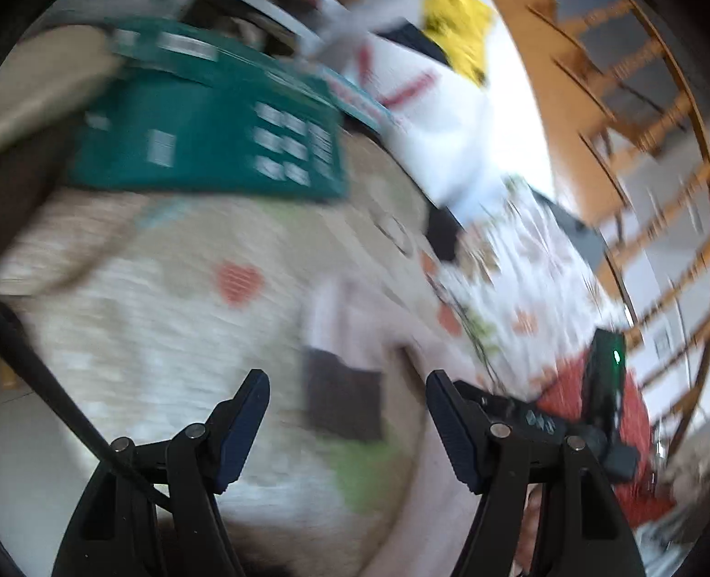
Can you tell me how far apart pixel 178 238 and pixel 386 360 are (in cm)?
24.3

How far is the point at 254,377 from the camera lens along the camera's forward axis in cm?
9.8

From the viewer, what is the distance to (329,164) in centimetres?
35.0

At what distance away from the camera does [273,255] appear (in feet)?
0.832

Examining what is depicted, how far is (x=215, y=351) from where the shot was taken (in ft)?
0.546

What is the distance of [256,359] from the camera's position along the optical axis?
7.38 inches

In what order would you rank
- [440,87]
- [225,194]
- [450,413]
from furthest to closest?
[440,87] → [225,194] → [450,413]

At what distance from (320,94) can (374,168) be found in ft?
0.799

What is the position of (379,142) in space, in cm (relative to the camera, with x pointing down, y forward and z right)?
(-33.9, 58.7, 5.8)

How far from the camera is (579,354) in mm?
509

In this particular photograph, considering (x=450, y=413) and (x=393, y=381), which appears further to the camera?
(x=393, y=381)

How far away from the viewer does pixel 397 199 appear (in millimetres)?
657

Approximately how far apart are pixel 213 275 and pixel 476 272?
1.737 ft

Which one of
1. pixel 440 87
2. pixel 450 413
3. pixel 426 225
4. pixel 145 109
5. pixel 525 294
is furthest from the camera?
pixel 426 225

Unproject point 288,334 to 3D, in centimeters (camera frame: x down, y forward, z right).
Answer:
(3.7, 22.1, -5.4)

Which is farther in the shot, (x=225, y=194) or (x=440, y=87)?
(x=440, y=87)

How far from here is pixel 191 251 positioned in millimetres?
186

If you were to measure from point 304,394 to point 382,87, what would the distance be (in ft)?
1.950

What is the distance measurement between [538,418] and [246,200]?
0.316m

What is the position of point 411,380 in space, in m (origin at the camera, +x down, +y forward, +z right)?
(0.114, 0.334, 0.071)

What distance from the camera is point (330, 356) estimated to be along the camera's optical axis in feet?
0.796

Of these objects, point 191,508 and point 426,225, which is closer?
point 191,508

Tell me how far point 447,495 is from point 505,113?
954mm
